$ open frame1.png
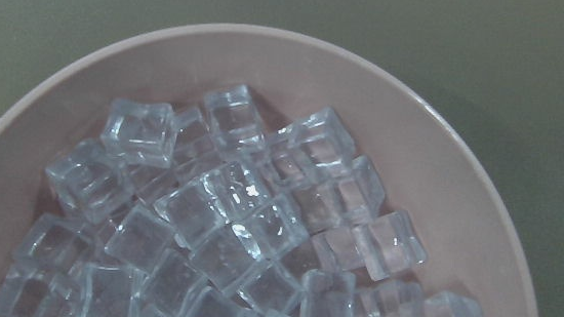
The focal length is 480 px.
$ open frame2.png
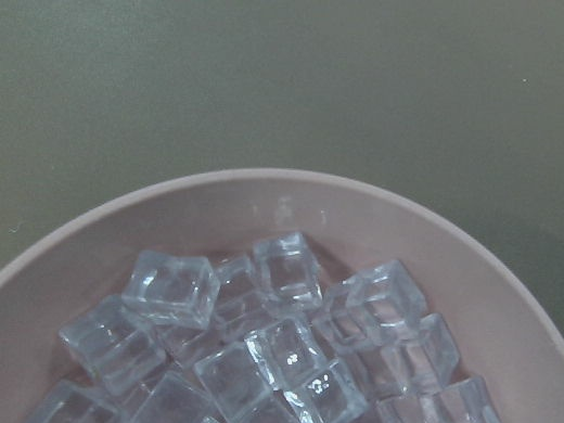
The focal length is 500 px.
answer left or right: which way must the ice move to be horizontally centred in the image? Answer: Right
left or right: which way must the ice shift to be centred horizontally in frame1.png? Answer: Right
